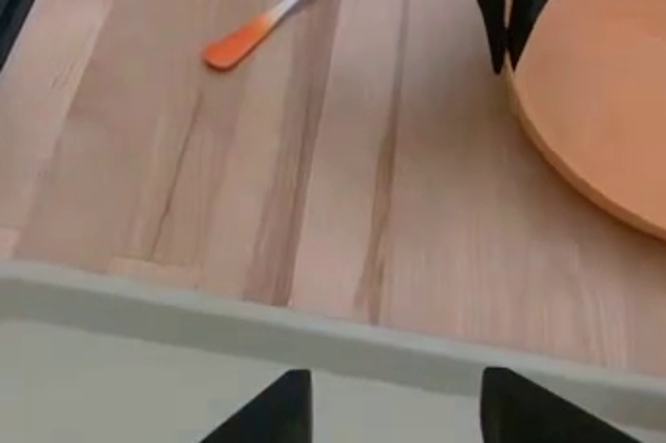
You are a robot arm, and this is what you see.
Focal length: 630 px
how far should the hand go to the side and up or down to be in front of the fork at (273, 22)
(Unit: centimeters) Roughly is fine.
5 cm left / 7 cm up

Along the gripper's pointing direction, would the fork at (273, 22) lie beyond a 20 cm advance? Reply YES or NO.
YES

